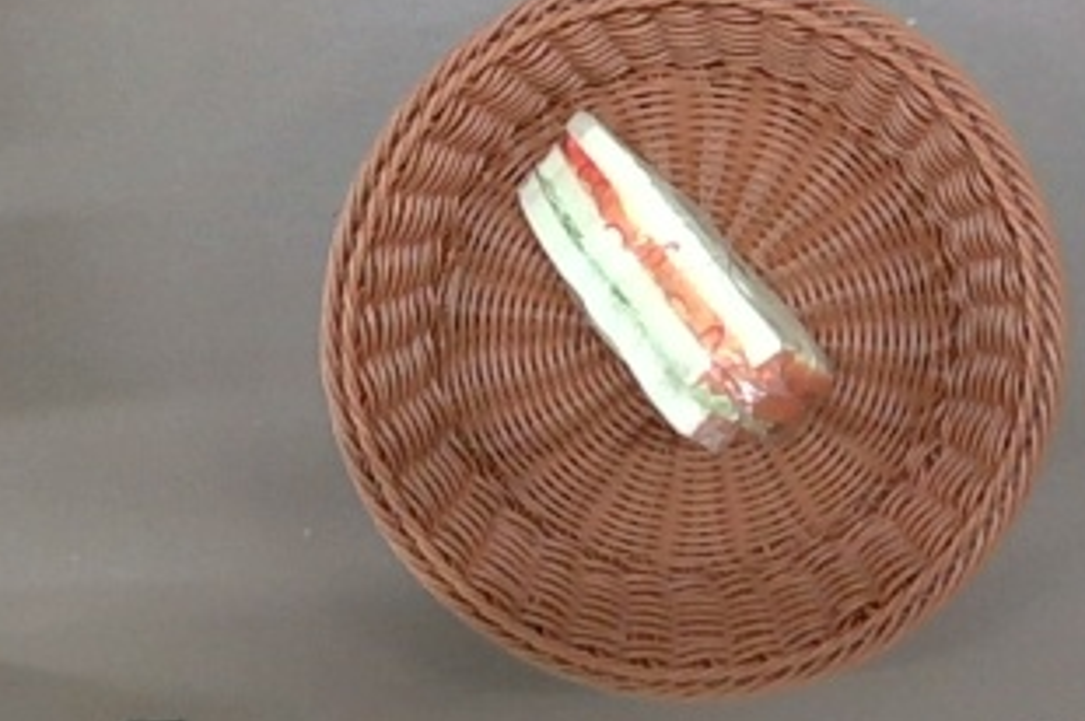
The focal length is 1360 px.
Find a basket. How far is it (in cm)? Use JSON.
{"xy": [456, 470], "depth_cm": 57.2}
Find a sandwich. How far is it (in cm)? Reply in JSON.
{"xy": [670, 285], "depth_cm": 47.9}
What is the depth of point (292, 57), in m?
0.574
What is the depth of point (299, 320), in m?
0.587
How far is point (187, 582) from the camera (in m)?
0.600
